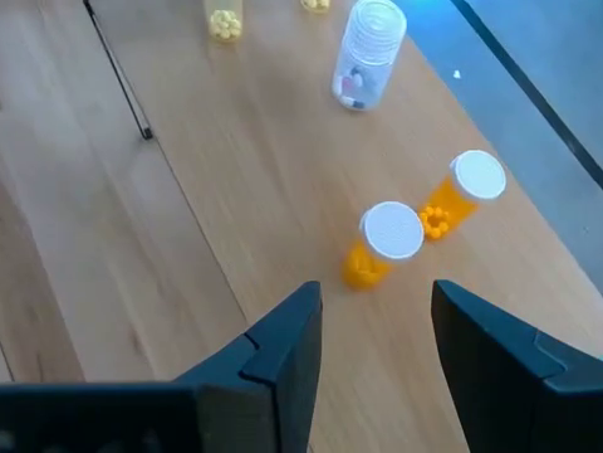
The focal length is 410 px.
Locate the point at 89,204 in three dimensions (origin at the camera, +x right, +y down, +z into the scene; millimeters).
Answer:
(-184, -19, 376)

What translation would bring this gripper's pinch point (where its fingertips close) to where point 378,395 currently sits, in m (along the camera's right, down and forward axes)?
(0.017, 0.067, 0.095)

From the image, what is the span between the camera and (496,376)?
6.8 cm

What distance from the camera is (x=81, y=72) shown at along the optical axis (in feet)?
1.398

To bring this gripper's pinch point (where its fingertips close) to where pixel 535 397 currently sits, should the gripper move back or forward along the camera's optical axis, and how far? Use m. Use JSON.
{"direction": "back", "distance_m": 0.051}

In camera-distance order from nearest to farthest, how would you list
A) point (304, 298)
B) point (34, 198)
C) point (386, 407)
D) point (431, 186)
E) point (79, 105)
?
point (304, 298)
point (386, 407)
point (431, 186)
point (34, 198)
point (79, 105)

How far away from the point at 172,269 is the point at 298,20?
22.5 centimetres

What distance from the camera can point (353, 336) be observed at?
0.212m

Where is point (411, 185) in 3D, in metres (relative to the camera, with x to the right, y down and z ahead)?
(0.070, -0.026, 0.253)

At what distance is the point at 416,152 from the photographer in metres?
0.263

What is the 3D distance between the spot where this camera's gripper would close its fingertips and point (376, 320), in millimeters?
116

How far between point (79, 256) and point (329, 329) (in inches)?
9.78

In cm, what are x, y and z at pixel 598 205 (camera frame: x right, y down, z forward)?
(115.4, -8.1, 146.1)

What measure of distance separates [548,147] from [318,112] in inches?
64.09

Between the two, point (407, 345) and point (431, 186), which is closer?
point (407, 345)

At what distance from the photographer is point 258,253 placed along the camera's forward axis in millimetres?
224

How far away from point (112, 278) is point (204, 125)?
17.7 centimetres

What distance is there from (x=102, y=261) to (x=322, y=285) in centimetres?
22.5

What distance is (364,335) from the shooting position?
0.700 ft

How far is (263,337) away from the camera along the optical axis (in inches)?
2.88

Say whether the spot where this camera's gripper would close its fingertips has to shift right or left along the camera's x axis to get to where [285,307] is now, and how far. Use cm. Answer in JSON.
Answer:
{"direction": "left", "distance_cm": 2.5}

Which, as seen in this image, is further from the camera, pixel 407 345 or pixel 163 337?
pixel 163 337

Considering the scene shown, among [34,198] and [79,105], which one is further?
[79,105]

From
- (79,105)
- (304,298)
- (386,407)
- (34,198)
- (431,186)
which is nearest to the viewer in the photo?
(304,298)

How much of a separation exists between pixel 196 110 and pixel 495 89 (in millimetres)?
1699

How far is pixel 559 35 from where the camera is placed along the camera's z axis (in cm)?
180.1

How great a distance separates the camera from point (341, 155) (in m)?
0.255
